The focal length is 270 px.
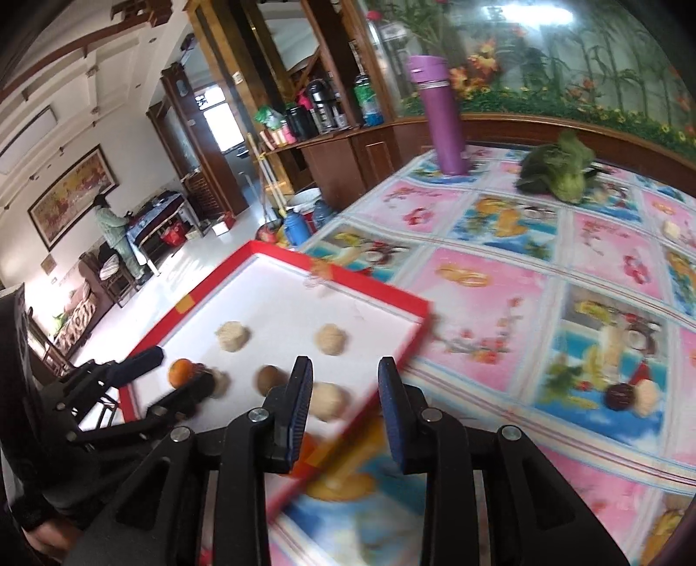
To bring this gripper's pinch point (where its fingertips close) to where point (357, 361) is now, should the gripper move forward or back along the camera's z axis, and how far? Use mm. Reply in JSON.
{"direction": "forward", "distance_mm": 68}

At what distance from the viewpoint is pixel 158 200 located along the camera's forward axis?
10.001 ft

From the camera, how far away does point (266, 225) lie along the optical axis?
2.276 meters

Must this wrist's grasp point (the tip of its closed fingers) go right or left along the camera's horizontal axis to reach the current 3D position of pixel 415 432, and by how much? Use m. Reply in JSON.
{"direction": "right", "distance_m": 0.020}

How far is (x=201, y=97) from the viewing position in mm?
3424

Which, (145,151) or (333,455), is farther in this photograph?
(145,151)

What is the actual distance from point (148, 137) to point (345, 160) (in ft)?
14.198

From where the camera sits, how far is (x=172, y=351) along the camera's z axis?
0.875 ft

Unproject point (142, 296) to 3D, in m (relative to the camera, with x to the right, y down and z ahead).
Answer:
(-2.488, 0.023, 2.618)

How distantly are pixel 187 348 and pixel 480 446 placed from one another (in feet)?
0.975

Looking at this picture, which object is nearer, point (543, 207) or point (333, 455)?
point (333, 455)

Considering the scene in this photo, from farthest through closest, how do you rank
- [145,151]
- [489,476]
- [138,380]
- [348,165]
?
[145,151], [348,165], [138,380], [489,476]

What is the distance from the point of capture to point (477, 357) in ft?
0.562

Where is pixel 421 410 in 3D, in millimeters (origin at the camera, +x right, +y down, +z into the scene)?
(25, 38, 80)

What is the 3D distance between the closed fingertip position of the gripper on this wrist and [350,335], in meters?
0.089

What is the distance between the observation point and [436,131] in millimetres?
372

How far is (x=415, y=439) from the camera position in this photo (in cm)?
6.8

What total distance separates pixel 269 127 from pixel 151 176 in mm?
3469

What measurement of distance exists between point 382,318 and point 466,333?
7.1 centimetres

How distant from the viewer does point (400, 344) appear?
198 mm

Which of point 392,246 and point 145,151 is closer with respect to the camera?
point 392,246

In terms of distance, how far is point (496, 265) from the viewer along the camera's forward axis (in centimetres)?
22.6

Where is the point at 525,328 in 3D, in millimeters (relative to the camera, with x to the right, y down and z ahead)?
(138, 26, 171)

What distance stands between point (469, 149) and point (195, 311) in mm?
609

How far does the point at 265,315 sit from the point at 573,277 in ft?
1.002

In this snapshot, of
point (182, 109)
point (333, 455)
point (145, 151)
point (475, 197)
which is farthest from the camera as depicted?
point (145, 151)

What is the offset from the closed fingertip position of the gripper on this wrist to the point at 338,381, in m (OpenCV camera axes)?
(-0.006, 0.027, 0.060)
